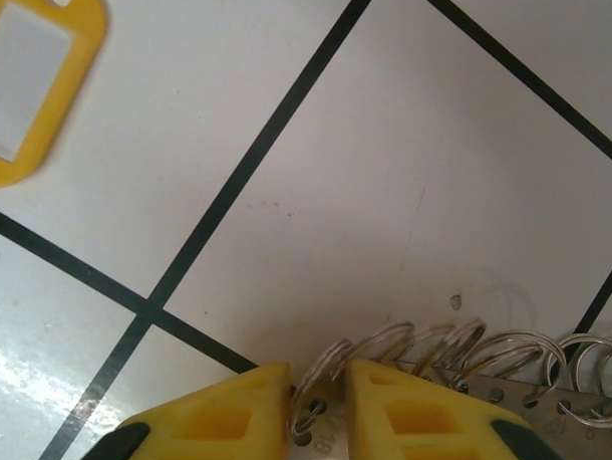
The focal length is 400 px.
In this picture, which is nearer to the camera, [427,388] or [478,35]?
[427,388]

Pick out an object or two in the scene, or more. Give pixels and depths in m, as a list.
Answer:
- keys [580,421]: 0.105 m

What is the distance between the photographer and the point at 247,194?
0.299ft

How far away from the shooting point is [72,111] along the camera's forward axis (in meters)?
0.084

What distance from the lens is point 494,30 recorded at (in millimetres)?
100

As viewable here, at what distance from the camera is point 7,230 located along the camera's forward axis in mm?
83

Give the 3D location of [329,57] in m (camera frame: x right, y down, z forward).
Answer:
(0.006, -0.040, 0.093)

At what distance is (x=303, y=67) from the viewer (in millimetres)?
92

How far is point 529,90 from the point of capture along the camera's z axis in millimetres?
102

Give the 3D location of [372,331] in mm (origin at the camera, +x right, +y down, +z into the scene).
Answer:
(17, 25, 98)

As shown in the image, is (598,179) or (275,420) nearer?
(275,420)

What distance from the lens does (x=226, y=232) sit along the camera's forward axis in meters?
0.091

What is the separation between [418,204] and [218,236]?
0.049 metres

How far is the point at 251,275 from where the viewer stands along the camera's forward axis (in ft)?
0.302

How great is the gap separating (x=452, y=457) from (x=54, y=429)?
83 millimetres

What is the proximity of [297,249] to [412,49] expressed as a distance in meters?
0.056

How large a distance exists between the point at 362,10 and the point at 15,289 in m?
0.100

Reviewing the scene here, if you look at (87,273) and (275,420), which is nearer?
(275,420)
